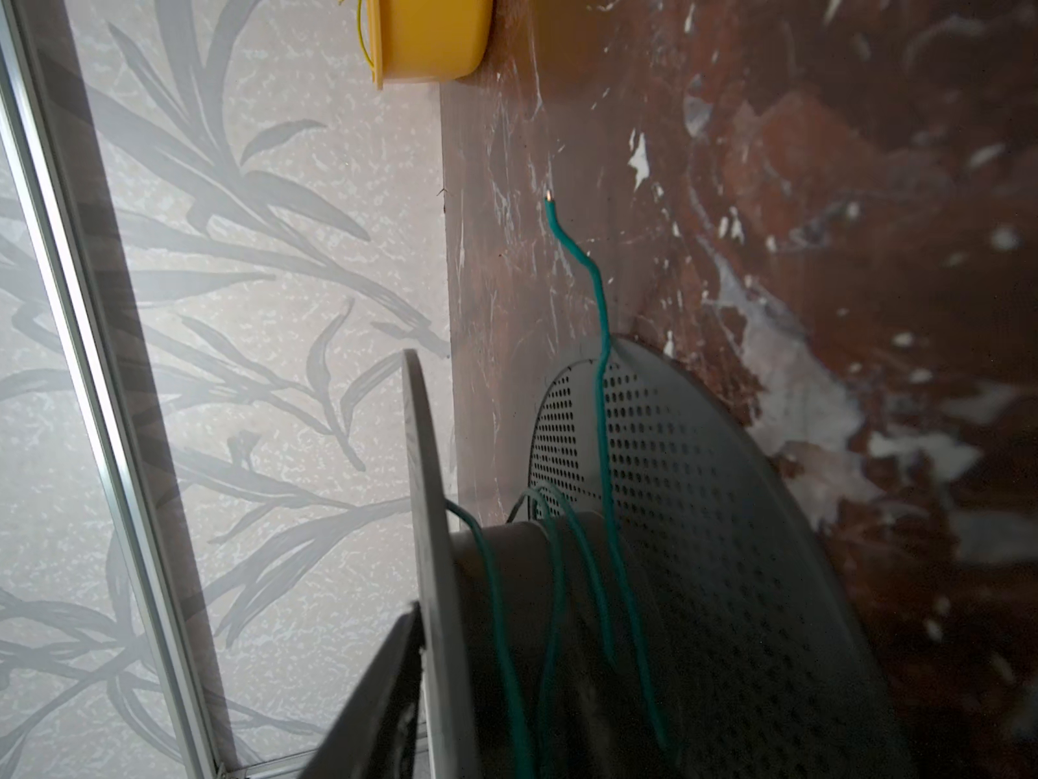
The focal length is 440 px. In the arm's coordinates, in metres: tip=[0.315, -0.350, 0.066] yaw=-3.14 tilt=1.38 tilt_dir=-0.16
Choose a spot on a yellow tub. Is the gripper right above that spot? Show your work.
Yellow tub: at (425, 36)
Where the gripper would land: (700, 602)
Offset right in the image ≈ -0.202 m
Offset up in the image ≈ 0.173 m
Image right, in the arm's axes = (cos(yaw), sin(yaw)) = (cos(-3.14), sin(-3.14)) = (-1.000, -0.002)
Image up, in the arm's axes = (-sin(yaw), cos(yaw)) = (0.002, -1.000)
Move = offset right × image right + offset up × image up = -0.202 × (-1.000, -0.002) + 0.173 × (0.002, -1.000) = (0.202, -0.173) m
Goal = tip + move = (0.315, -0.350) + (0.202, -0.173) = (0.517, -0.523) m
Length of the move = √(0.202² + (-0.173)²) = 0.266 m
Lined up (within 0.02 m)? 0.266 ≥ 0.02, so no
